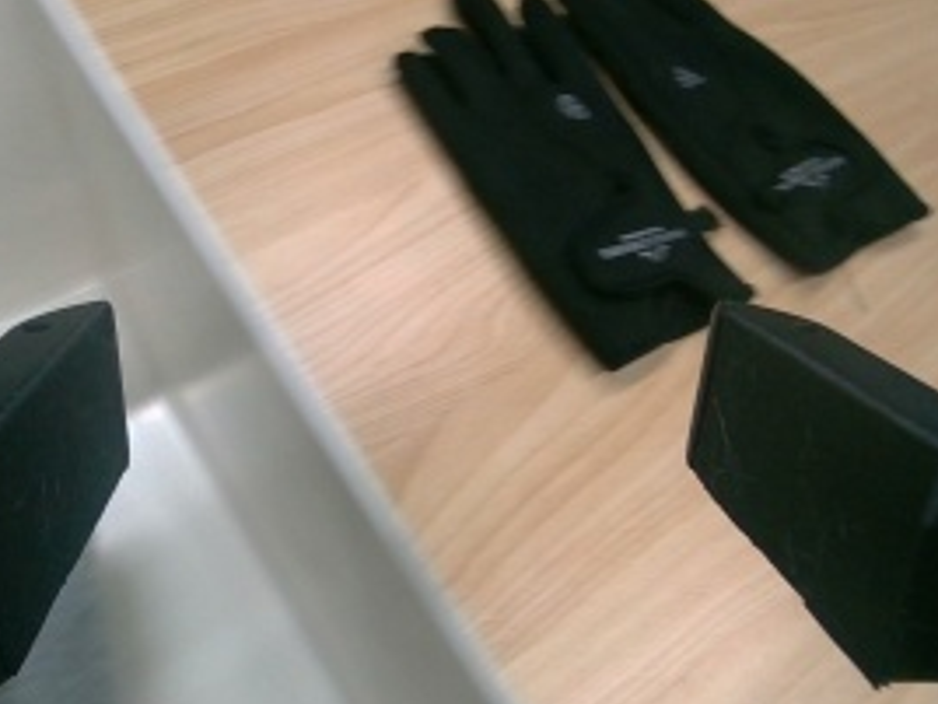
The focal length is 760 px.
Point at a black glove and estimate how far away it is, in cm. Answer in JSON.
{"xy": [593, 225], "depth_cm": 32.1}
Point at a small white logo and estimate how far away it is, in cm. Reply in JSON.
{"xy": [810, 176], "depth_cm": 36.0}
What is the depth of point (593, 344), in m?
0.305
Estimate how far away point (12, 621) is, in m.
0.076
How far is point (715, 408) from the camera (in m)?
0.099
